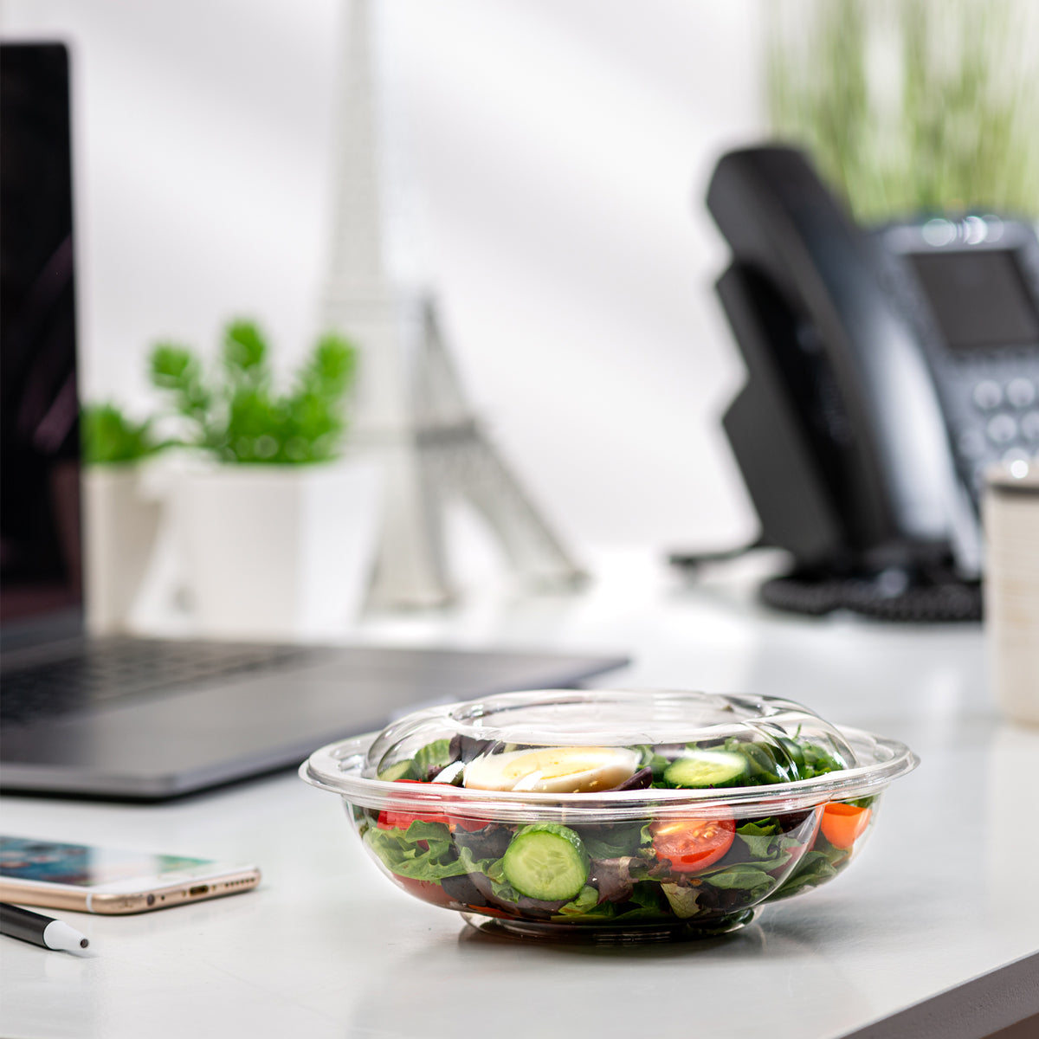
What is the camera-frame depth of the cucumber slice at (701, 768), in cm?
104.2
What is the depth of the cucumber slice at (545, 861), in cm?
103.6
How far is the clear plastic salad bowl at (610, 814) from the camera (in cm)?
104.7
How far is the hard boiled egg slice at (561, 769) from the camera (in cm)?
104.2
